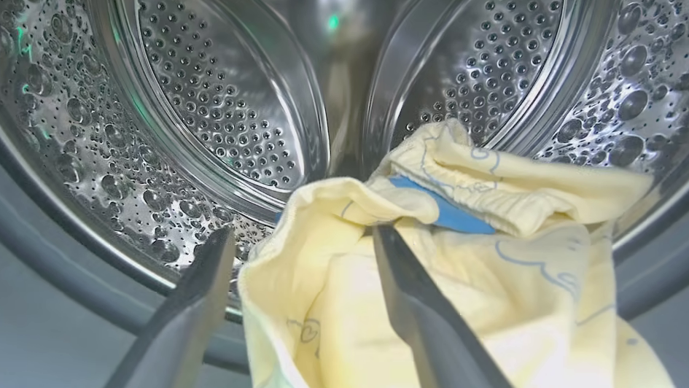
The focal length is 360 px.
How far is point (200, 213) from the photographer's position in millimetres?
370

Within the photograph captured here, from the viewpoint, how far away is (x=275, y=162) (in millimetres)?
439

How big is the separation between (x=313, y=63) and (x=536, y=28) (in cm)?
22.5

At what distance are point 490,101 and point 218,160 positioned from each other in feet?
1.049

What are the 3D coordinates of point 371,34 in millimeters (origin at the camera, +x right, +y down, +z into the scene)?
(27, -167, 383)

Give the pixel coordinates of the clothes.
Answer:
(487, 268)

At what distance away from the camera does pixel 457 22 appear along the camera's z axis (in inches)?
15.02

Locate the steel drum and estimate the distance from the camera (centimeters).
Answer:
(208, 86), 40.4 centimeters

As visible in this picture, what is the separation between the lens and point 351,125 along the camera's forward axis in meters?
0.419

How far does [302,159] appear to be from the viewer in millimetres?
435

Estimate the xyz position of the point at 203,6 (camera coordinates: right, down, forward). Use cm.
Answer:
(-15.2, -20.4, 37.0)

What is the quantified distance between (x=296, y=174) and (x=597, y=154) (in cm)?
29.5

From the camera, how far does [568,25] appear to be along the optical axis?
1.199ft

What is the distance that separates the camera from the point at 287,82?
40.1 cm

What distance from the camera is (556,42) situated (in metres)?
0.374

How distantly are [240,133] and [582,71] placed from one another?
354mm
